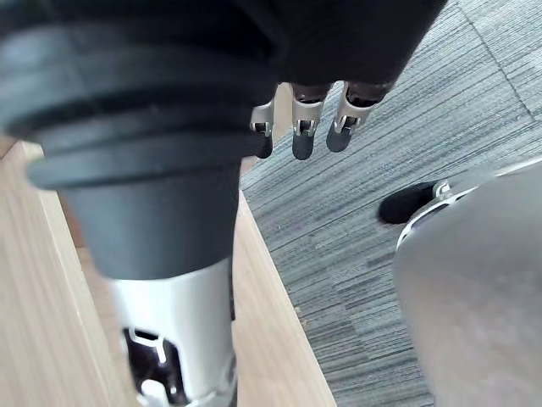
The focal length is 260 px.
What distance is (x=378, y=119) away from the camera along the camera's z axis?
56.7 centimetres

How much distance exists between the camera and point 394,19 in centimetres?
6.5

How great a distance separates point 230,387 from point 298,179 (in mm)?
592

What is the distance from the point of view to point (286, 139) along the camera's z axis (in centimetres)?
65.9

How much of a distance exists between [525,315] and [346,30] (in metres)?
0.095

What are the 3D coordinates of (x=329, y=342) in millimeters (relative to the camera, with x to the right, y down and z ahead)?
(157, 308, 608)

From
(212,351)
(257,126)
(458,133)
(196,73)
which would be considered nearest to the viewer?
(196,73)

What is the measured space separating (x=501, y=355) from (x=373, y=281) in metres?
0.540

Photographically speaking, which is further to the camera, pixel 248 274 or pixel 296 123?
pixel 248 274

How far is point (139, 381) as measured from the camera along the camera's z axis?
0.065 meters

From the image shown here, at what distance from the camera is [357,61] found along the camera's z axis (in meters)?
0.080

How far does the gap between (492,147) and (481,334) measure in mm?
572

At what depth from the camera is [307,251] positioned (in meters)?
0.633

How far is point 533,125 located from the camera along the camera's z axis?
45.8 centimetres

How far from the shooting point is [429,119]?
0.526 m

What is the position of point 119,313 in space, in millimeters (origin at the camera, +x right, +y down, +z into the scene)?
(-35, 25, 62)

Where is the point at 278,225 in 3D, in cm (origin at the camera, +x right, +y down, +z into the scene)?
(3.9, 3.3, 66.7)

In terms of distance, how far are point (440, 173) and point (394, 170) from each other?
0.283 ft

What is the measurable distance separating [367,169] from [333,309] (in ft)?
1.102

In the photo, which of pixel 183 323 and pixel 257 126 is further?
pixel 257 126

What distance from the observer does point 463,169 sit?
1.648 feet

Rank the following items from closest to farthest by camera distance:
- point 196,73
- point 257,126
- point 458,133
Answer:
point 196,73 < point 257,126 < point 458,133

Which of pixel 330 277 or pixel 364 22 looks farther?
pixel 330 277
